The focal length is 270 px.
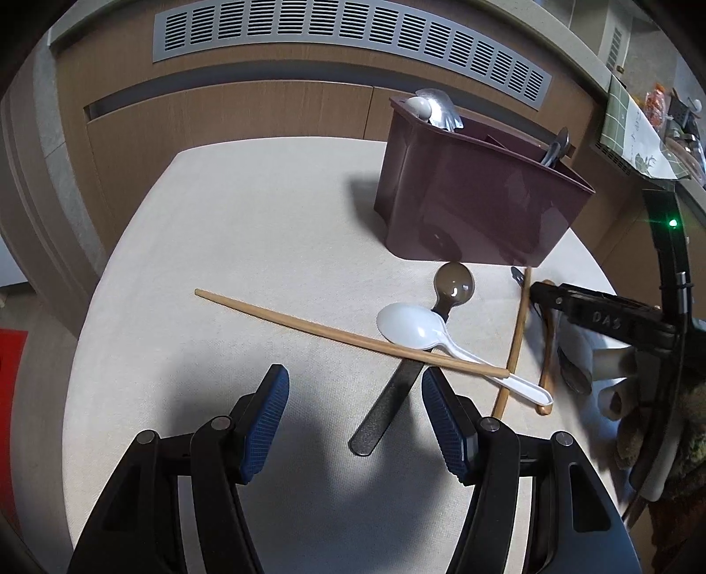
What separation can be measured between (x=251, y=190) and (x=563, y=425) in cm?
33.4

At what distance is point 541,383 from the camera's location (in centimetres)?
15.4

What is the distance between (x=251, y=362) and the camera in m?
0.137

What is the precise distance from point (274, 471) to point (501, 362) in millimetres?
154

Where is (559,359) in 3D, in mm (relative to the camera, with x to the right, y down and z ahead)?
(167, 50, 171)

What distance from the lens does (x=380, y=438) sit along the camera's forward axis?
0.405 ft

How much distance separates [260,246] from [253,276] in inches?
1.15

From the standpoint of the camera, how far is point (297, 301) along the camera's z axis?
6.57 inches

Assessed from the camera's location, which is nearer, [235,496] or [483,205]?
[235,496]

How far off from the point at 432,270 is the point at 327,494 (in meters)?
0.170

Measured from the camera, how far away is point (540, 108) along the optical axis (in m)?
0.298

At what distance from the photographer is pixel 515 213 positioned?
0.575 feet

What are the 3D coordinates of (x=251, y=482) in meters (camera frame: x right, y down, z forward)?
(-0.049, 0.087, 0.099)

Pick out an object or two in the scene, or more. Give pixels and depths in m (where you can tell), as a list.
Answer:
- dark brown spoon (455, 285): 0.194 m
- beige round-cornered table (247, 247): 0.188 m
- grey vent (353, 24)
- chopstick (349, 336): 0.155 m
- white plastic spoon (413, 327): 0.164 m
- maroon utensil caddy (477, 194): 0.160 m

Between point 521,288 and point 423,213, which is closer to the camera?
point 423,213

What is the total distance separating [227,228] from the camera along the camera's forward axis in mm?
197

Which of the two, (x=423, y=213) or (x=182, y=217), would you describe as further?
(x=182, y=217)

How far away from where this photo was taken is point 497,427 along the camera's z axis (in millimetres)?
69
